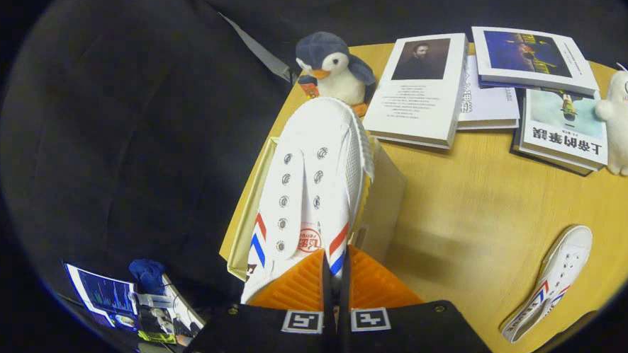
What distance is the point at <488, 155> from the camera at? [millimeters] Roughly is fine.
309 millimeters

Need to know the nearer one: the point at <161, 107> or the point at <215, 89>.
The point at <161, 107>

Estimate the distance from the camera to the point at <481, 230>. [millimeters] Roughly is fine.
288 millimeters

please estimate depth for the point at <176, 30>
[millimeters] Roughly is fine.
565 millimeters

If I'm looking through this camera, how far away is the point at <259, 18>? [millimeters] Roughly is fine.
633 millimeters

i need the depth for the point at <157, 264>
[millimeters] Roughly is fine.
782 millimeters

